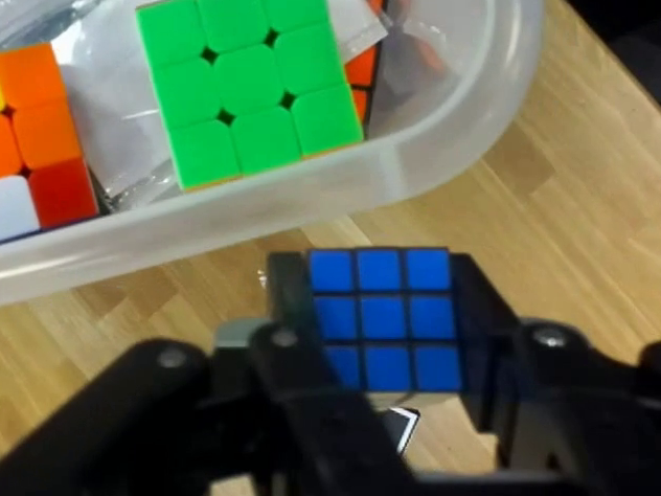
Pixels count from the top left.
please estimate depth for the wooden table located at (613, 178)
About 46.9 centimeters.
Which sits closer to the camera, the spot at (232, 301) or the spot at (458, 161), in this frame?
The spot at (458, 161).
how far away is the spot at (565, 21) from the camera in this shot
About 46.5 centimeters.
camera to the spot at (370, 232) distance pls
About 47.0 centimeters.
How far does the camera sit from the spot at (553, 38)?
About 46.5 centimeters.
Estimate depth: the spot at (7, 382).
About 45.3 centimeters.
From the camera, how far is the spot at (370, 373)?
About 14.9 centimeters.
